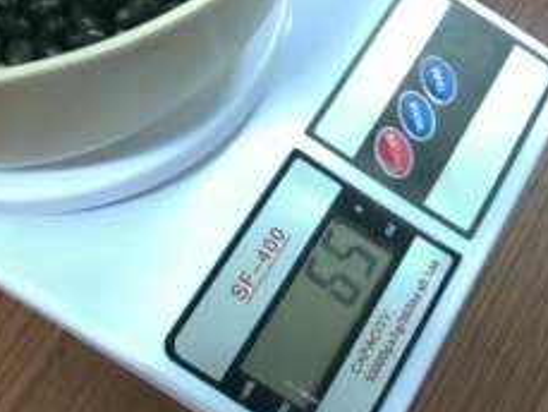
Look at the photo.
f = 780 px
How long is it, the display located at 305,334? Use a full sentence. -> From one end to the other, the display located at 305,334 is roughly 5.0 centimetres.
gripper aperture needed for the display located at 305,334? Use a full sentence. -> A gripper closing on the display located at 305,334 needs an opening of about 2.0 centimetres.
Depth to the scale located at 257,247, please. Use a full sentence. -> The range from the camera to the scale located at 257,247 is 20.8 centimetres.
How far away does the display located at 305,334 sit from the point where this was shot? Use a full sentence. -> The photo places the display located at 305,334 at a depth of 20.5 centimetres.
